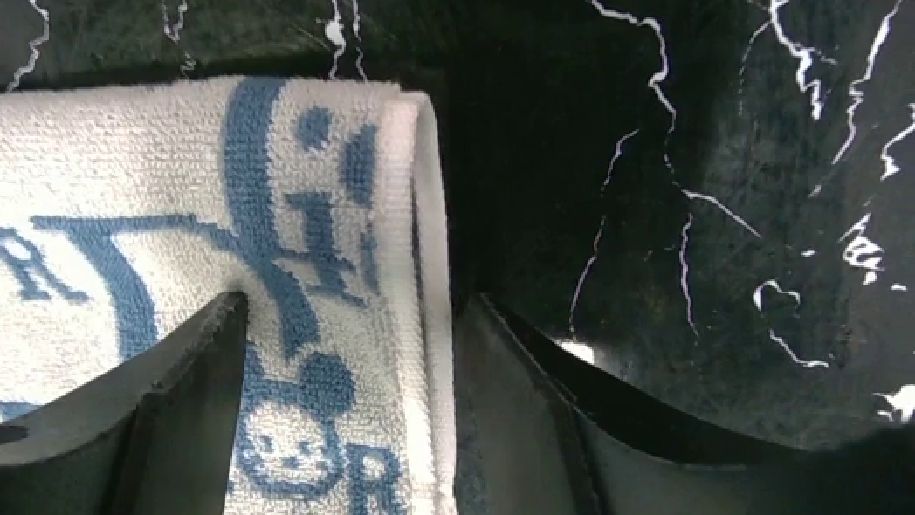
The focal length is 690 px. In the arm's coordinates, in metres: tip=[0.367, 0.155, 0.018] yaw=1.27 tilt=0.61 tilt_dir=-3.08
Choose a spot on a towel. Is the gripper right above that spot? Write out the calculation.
Towel: pixel (60, 233)
Where the gripper would land: (355, 311)
Offset right in the picture ≈ -0.061 m
Offset up in the picture ≈ 0.018 m
Picture right, in the arm's axes = (cos(yaw), sin(yaw)) = (cos(1.27), sin(1.27)) = (0.296, 0.955)
Picture up, in the arm's axes = (-sin(yaw), cos(yaw)) = (-0.955, 0.296)
Move = offset right * picture right + offset up * picture up = -0.061 * (0.296, 0.955) + 0.018 * (-0.955, 0.296) = (-0.035, -0.053) m
Goal = tip + move = (0.367, 0.155) + (-0.035, -0.053) = (0.332, 0.102) m
Distance to move = sqrt((-0.035)^2 + (-0.053)^2) = 0.064 m
Lined up (within 0.02 m)? 0.064 >= 0.02, so no
